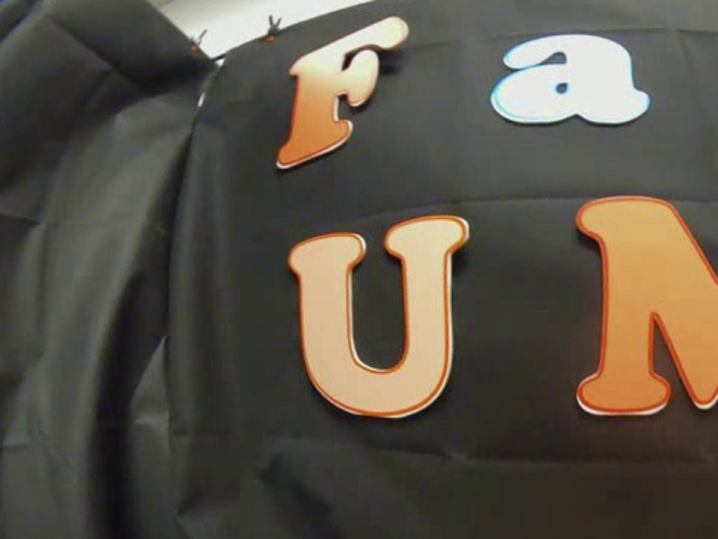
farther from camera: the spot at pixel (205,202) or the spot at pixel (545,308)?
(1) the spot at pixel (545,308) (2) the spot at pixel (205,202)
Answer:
(2)
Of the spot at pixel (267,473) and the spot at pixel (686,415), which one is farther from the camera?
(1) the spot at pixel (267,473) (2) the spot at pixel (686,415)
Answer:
(1)
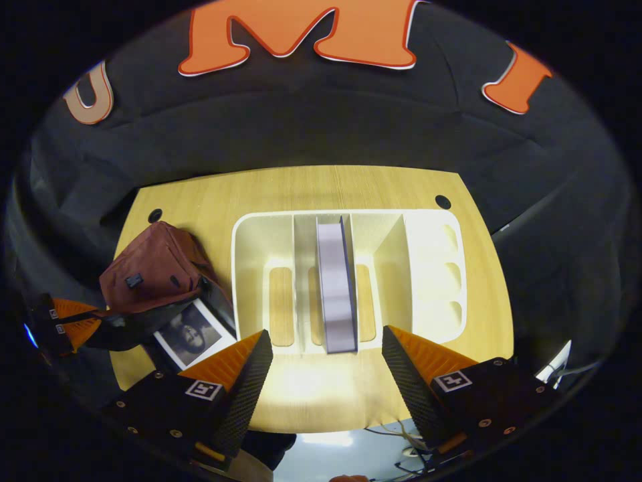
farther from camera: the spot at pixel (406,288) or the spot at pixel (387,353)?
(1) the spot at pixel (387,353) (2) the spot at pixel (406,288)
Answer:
(2)
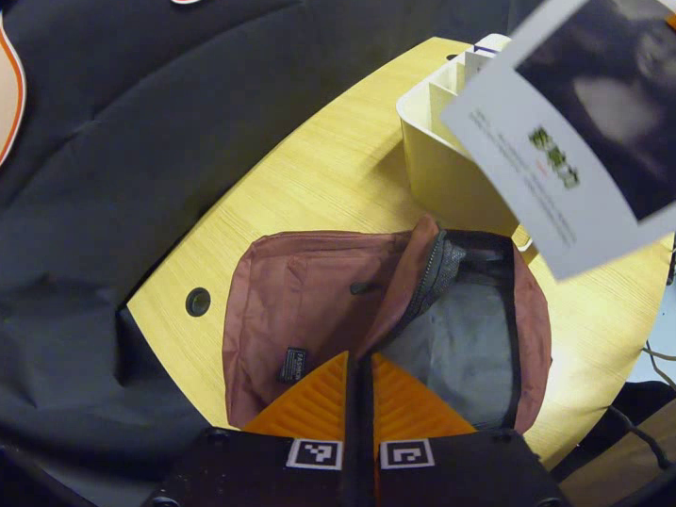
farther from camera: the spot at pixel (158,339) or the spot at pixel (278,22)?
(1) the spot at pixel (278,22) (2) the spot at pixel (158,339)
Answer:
(2)
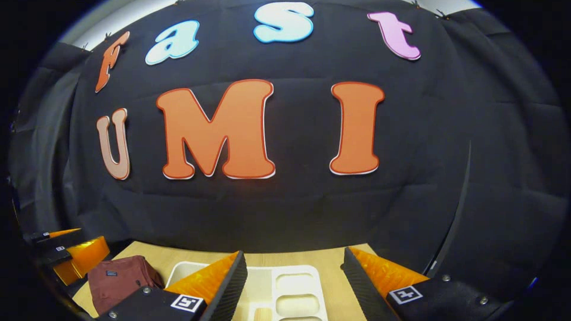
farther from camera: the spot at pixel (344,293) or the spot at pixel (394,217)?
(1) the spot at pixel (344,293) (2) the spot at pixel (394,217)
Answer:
(2)
